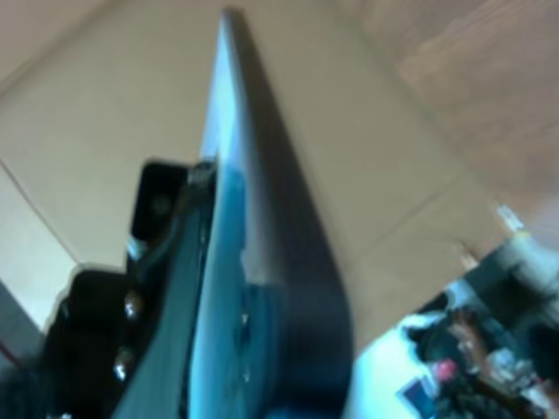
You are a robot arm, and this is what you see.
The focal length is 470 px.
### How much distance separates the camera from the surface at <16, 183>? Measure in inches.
30.7 in.

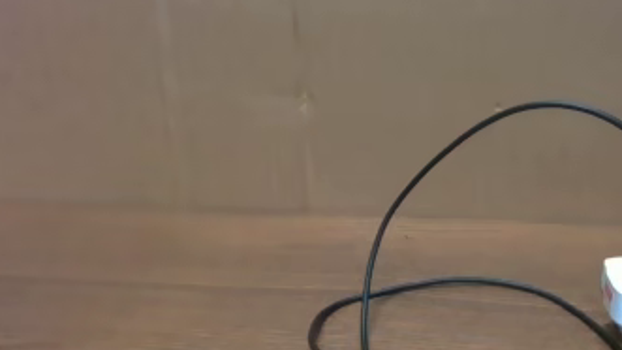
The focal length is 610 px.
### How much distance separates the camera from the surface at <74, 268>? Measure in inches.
22.6 in.

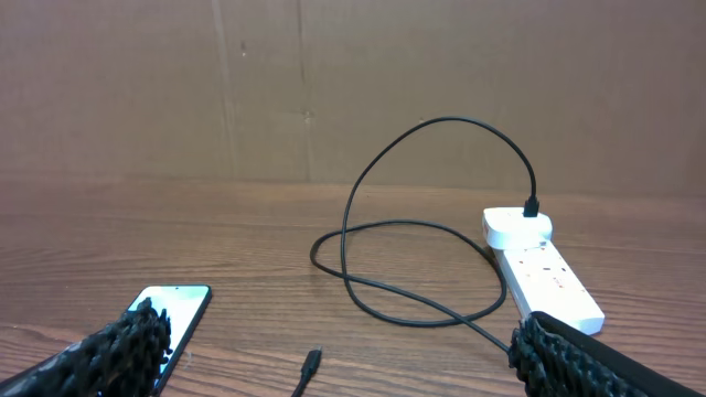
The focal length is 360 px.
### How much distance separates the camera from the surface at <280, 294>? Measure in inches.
14.9 in.

